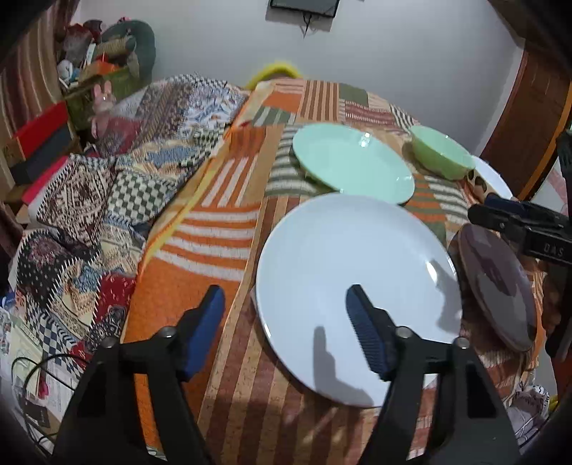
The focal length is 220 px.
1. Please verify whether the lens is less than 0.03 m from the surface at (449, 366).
nope
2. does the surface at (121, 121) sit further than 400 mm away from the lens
yep
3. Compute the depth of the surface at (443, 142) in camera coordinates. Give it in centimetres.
34.1 cm.
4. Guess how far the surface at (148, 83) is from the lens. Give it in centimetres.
Somewhere near 103.5 cm.
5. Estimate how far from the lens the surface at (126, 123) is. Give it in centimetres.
It's about 52.2 cm away.
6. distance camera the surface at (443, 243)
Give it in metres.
I'd estimate 0.211 m.
